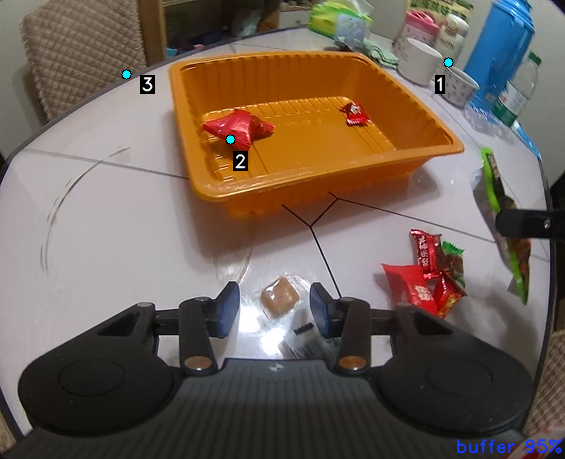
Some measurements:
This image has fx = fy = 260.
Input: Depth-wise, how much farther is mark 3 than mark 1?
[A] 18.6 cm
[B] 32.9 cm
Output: B
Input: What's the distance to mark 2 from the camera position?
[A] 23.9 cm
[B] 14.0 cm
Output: A
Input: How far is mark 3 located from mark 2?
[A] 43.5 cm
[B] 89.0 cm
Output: B
